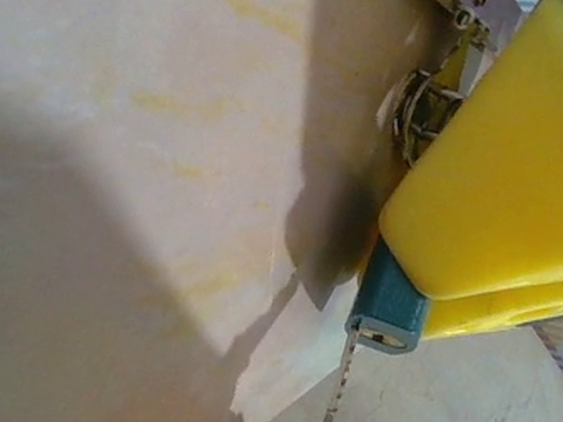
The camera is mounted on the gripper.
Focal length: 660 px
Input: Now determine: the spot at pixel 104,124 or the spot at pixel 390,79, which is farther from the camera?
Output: spot at pixel 390,79
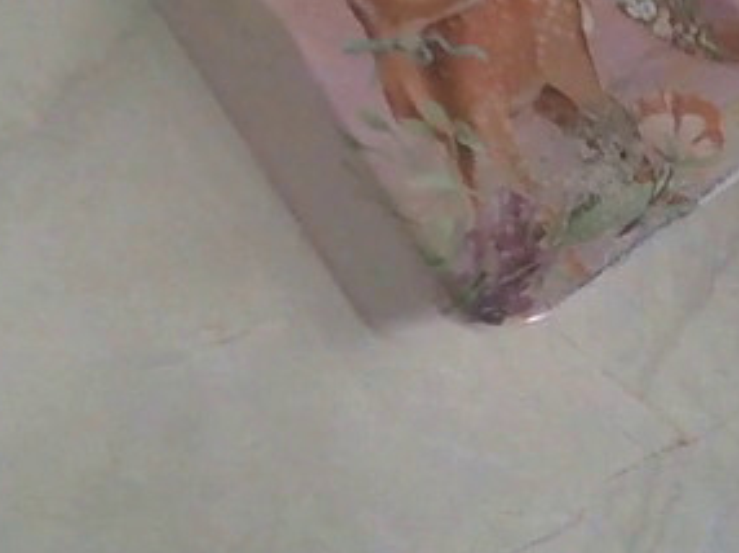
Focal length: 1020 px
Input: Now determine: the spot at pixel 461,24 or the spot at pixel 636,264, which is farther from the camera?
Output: spot at pixel 636,264
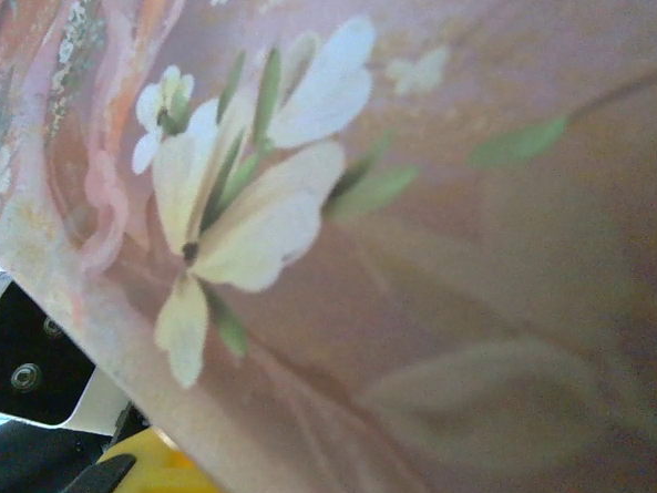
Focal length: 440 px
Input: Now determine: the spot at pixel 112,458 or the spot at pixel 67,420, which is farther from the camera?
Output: spot at pixel 67,420
